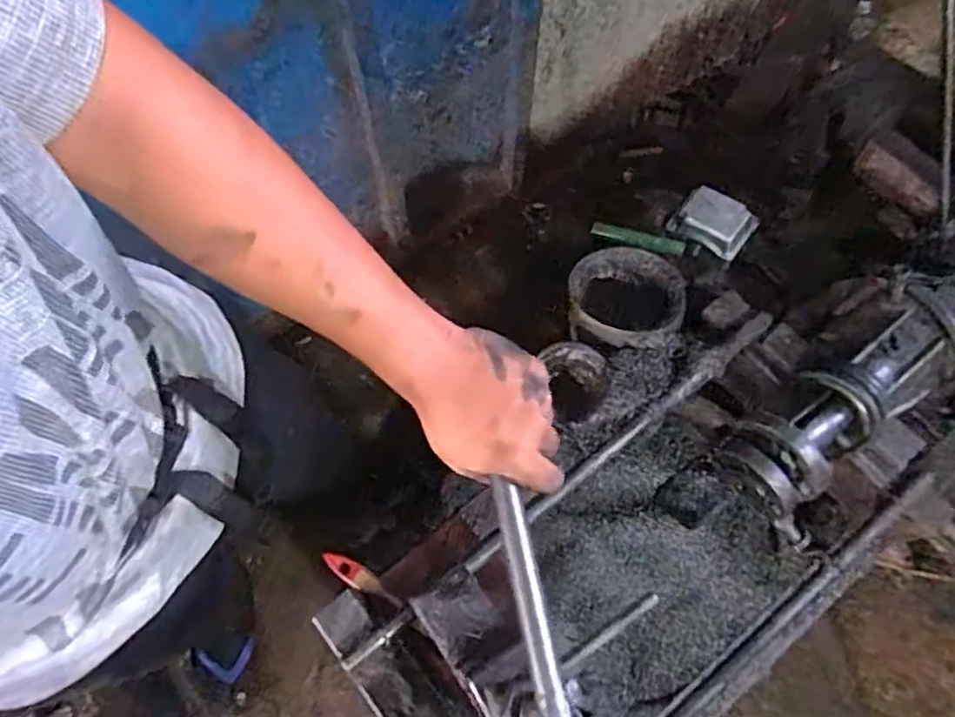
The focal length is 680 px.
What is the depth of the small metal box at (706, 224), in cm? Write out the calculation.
Edges: (680, 205), (748, 239)
Real span ≈ 9.0 cm
Span in pixels = √((748 − 680)² + (239 − 205)²) = 76 px
Depth = focal length × real span ÷ span in pixels = 680 × 9.0 ÷ 76 = 80.5 cm
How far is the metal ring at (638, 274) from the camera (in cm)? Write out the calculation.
Edges: (567, 298), (685, 298)
Real span ≈ 12.7 cm
Span in pixels = 685 − 567 = 118 px
Depth = focal length × real span ÷ span in pixels = 680 × 12.7 ÷ 118 = 73.2 cm
